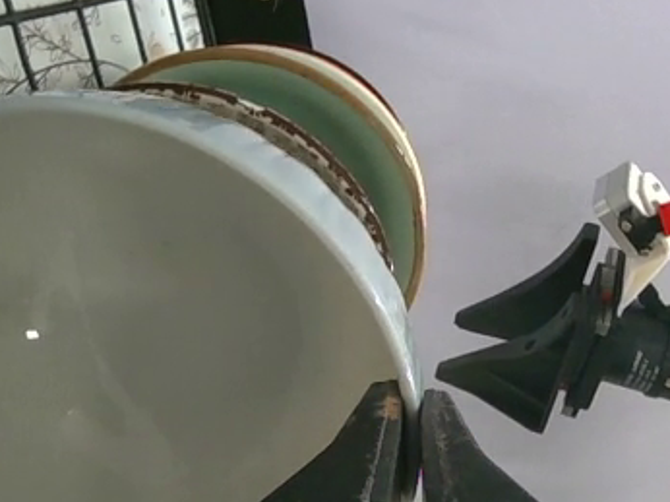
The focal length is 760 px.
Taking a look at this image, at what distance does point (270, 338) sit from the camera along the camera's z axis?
0.555 feet

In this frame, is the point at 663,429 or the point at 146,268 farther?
the point at 663,429

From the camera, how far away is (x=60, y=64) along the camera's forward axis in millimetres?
290

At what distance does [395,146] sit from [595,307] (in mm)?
240

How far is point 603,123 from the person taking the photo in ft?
2.05

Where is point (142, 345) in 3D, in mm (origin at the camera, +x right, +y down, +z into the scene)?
(-43, 22, 176)

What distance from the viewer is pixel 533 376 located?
46.3cm

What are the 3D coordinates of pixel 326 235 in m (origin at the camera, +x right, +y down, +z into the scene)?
(-0.001, -0.003, 0.138)

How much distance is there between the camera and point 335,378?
0.16 metres

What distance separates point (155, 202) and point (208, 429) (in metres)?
0.06

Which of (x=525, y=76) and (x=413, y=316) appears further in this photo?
(x=413, y=316)

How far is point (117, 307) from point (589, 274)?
1.350ft

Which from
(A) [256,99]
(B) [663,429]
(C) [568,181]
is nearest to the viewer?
(A) [256,99]

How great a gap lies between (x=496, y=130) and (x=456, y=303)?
0.17m

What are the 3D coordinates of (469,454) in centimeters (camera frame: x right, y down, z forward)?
(1.9, 2.8, 10.2)

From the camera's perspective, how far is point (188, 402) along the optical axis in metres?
0.18

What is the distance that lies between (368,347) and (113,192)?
0.06 m

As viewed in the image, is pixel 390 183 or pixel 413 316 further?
pixel 413 316

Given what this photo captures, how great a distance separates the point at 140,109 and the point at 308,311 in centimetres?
5.2

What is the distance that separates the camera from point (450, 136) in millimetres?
659

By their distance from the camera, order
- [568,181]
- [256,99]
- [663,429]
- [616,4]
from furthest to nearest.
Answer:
[663,429] → [568,181] → [616,4] → [256,99]

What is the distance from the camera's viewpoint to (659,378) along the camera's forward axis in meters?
0.45

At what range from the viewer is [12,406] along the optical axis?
0.17 meters
